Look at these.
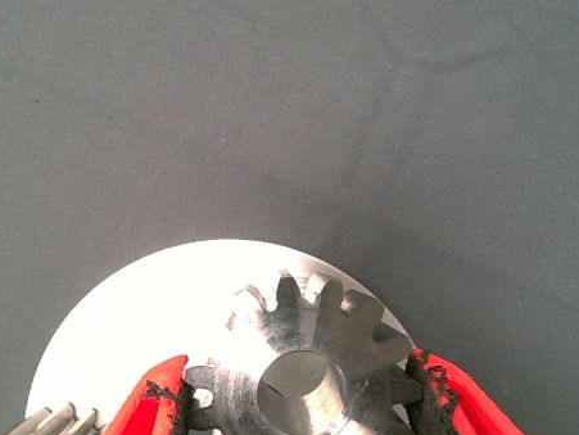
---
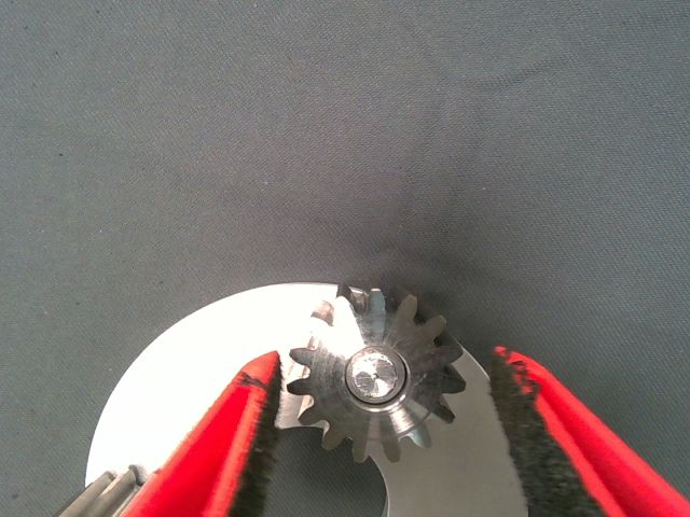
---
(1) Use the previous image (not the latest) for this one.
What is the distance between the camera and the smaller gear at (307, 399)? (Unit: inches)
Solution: 3.3
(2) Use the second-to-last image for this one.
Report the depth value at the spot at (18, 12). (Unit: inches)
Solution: 6.4
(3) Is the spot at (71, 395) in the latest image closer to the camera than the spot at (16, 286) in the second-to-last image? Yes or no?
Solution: yes
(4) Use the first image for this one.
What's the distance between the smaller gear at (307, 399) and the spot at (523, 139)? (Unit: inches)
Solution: 5.2
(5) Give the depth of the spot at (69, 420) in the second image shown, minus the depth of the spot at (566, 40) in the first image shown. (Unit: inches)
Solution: -1.6
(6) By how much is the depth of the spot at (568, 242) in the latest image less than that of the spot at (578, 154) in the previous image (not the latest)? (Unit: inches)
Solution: 1.5
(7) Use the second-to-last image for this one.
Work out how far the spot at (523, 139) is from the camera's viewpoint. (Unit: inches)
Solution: 6.9
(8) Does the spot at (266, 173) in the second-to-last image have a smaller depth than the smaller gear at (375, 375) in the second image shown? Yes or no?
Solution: no
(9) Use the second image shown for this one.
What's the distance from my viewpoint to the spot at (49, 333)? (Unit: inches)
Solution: 5.3
